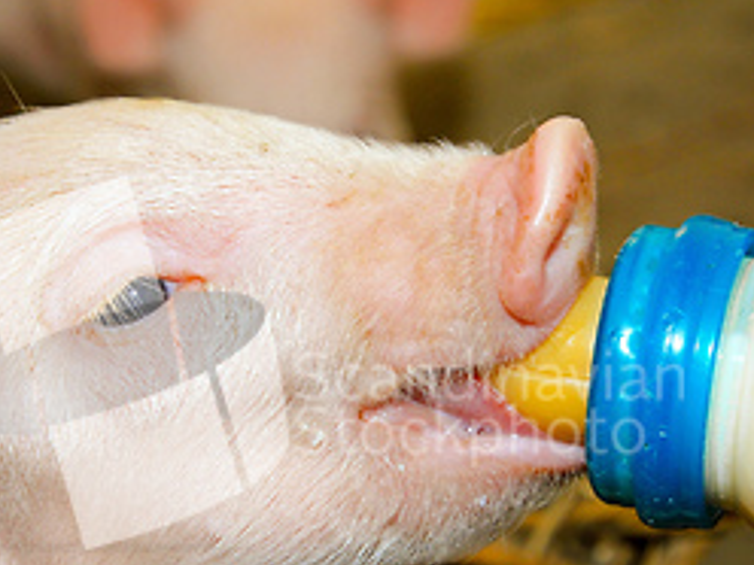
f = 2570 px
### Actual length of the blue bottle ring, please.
approximately 4.2 cm

